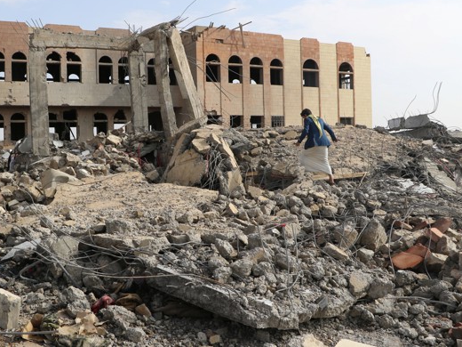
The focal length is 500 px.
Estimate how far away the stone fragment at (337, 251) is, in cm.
515.2
